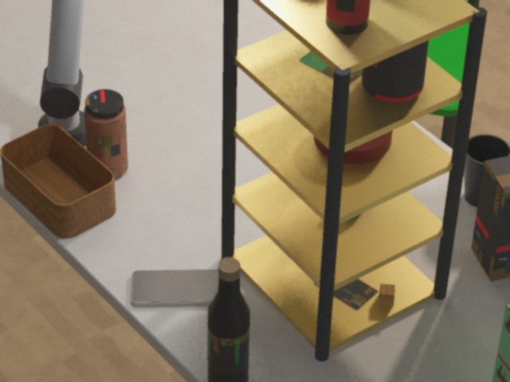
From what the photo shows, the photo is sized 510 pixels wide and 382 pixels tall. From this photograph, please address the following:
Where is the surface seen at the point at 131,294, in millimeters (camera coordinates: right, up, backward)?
(-187, -158, -2430)

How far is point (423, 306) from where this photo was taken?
2.435m

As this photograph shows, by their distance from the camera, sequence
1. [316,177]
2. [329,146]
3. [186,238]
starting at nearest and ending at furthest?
[329,146] < [316,177] < [186,238]

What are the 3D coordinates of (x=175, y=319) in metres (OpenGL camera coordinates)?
(-0.119, -0.194, -2.405)

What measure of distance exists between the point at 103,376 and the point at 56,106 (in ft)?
3.487

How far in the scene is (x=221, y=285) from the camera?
217.7 centimetres

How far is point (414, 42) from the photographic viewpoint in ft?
6.731

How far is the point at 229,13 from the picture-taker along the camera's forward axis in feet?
7.130

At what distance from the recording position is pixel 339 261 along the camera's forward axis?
2302 mm

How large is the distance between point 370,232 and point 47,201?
0.521 m

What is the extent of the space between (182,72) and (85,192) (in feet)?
1.171

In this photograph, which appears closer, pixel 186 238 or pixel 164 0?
pixel 186 238

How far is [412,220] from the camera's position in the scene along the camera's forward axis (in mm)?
2370

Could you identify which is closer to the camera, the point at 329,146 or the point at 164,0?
the point at 329,146

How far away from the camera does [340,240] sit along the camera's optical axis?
233.4cm

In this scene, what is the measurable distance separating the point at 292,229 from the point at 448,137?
4.267 feet

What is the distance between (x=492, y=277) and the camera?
247.1 centimetres
